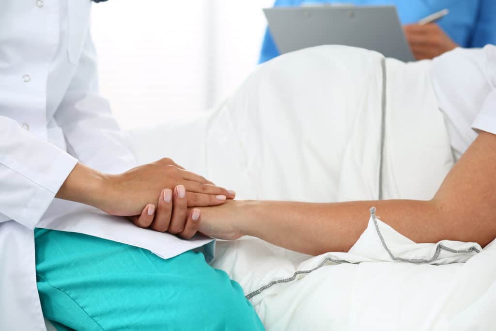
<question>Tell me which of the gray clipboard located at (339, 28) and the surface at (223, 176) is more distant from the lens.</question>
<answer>the gray clipboard located at (339, 28)</answer>
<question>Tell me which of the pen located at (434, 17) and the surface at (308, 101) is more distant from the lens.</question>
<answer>the pen located at (434, 17)</answer>
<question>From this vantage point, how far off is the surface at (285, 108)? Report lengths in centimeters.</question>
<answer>141.5 centimeters</answer>
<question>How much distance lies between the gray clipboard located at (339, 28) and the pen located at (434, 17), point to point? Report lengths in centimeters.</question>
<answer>27.0 centimeters</answer>
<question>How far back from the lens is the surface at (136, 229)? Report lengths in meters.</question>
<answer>1.224 meters</answer>
